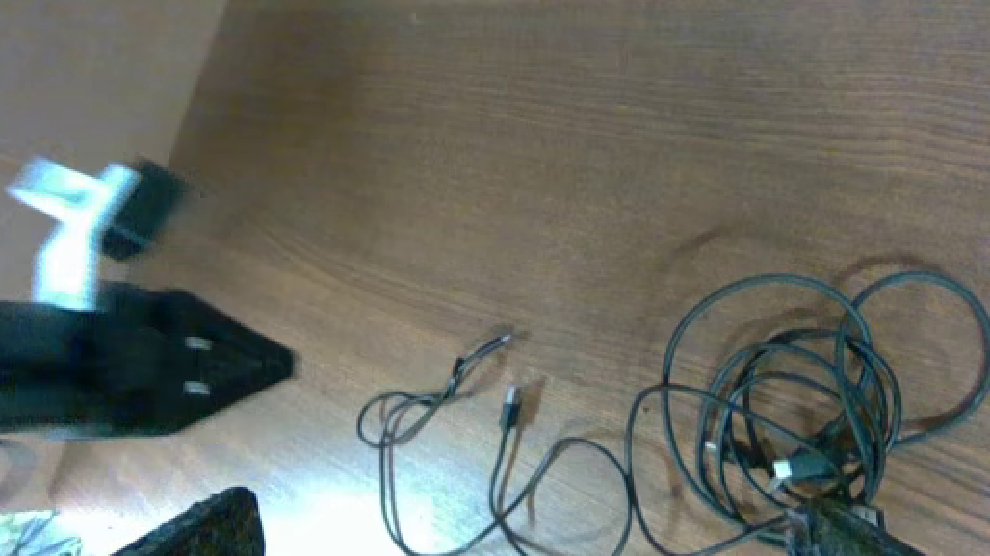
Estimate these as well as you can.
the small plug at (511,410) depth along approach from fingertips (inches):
11
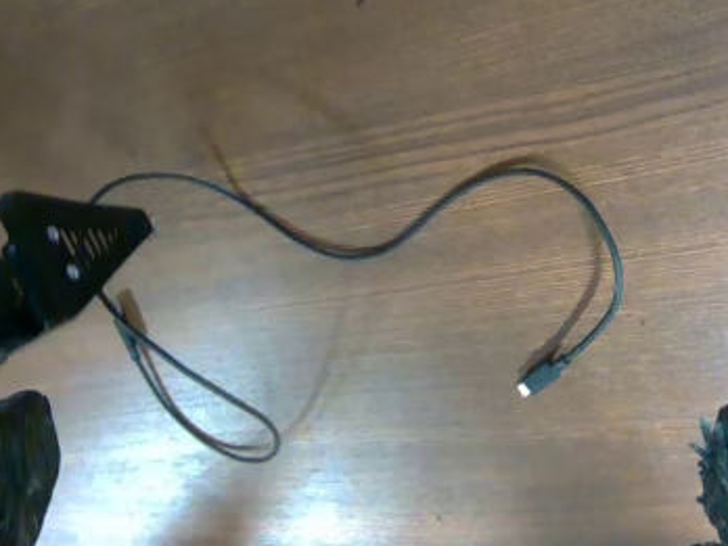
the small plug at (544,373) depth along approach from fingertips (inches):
10
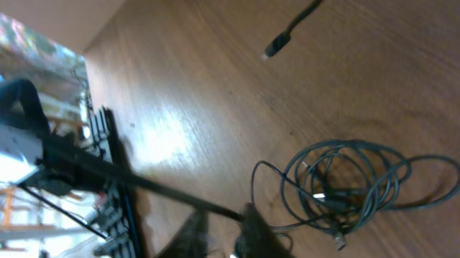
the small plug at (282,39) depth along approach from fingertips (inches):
13
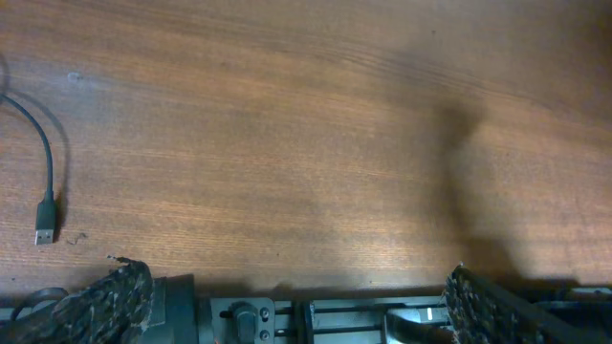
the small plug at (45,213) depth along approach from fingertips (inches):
7
